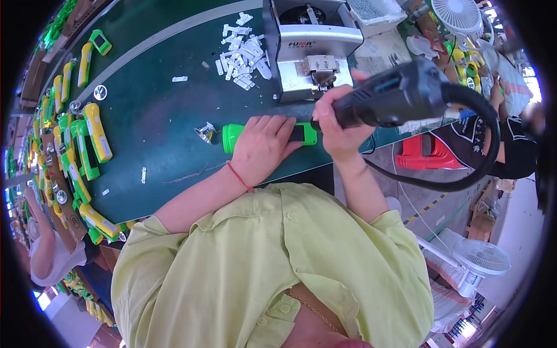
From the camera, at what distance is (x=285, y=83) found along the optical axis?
243mm

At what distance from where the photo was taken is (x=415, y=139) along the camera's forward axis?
0.95 m

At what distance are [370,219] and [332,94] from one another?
0.22 metres

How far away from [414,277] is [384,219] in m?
0.13

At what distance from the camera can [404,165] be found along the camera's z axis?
1.05m

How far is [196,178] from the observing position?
1.083 ft

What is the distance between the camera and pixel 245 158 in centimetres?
25.7

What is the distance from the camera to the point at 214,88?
1.002ft

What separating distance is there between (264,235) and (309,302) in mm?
92

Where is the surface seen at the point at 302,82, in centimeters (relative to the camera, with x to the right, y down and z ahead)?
(3.8, -13.3, 24.6)

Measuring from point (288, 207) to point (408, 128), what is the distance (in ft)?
1.21

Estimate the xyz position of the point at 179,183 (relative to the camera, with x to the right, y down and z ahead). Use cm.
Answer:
(-20.3, 2.8, 32.9)

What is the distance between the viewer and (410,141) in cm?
98.4

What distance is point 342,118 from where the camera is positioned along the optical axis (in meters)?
0.18

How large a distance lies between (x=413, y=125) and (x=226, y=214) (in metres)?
0.47

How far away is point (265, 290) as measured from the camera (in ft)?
0.44

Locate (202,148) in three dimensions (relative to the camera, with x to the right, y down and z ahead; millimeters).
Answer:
(-144, -41, 322)
